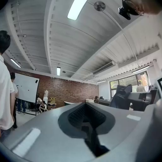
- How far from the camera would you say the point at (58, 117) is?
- 5.4 cm
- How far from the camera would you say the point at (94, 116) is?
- 7.7 cm
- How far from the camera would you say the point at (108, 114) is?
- 5.6 cm
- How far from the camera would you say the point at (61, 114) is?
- 6.0 cm
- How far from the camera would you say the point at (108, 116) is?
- 5.4 cm
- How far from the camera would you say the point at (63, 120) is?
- 5.0 cm
